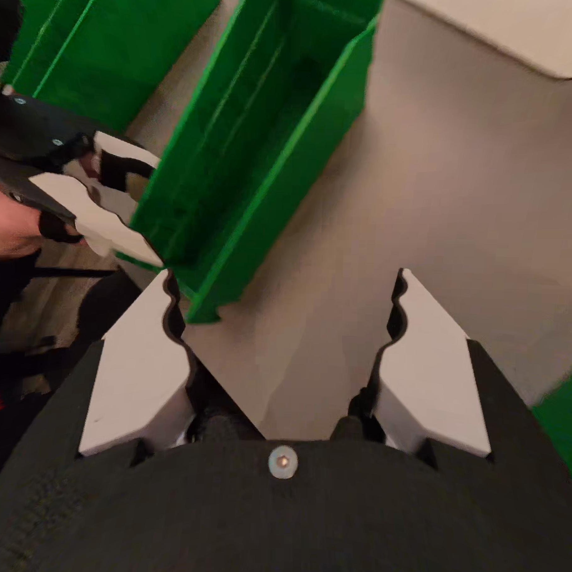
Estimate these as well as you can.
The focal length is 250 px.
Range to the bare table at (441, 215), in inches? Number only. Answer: 9.6
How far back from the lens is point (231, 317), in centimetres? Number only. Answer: 32.1
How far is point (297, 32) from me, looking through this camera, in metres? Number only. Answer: 0.241
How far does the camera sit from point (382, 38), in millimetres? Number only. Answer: 260
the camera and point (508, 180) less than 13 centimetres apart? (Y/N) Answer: N
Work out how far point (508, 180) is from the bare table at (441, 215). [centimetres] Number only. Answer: 5.8
